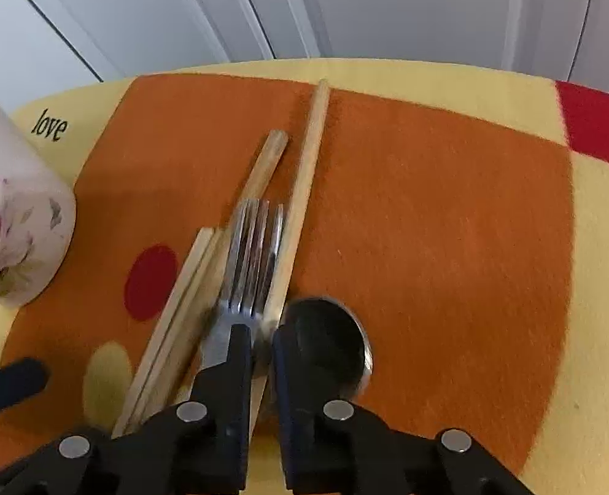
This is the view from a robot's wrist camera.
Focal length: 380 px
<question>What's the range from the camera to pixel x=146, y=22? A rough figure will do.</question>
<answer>522 millimeters</answer>
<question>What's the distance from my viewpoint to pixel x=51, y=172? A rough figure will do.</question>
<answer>175 millimeters</answer>
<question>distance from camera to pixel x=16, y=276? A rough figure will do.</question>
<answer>152 millimeters</answer>
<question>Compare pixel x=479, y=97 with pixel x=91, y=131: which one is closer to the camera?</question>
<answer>pixel x=479, y=97</answer>
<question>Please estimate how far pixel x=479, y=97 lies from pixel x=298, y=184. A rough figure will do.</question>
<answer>97 millimeters</answer>
